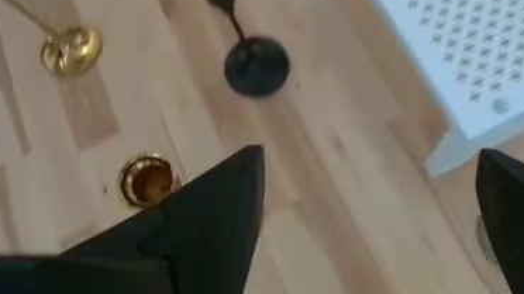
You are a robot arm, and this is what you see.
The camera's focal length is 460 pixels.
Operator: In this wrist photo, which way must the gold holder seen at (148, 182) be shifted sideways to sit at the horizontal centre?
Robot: right
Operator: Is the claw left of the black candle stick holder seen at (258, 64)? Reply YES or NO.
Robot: NO
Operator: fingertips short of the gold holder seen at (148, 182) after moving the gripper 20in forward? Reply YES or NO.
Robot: NO
